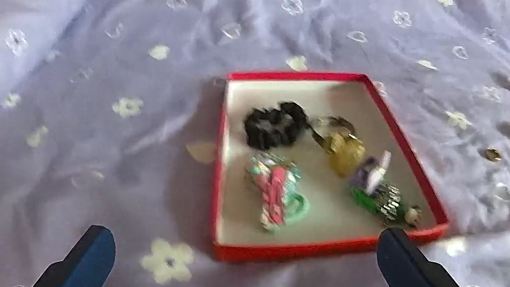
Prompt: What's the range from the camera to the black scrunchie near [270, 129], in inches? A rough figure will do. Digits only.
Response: 15

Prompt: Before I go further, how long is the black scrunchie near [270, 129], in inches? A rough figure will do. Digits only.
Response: 3

